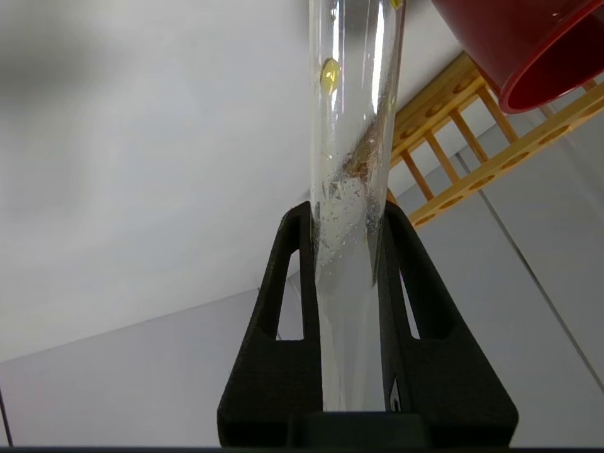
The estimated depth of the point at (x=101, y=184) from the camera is 10.0 inches.
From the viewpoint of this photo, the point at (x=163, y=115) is 8.8 inches away.
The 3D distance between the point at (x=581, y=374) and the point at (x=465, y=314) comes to 5.7 inches.
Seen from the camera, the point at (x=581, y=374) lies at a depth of 18.0 inches.
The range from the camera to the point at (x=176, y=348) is 24.4 inches.
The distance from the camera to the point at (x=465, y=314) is 21.8 inches.
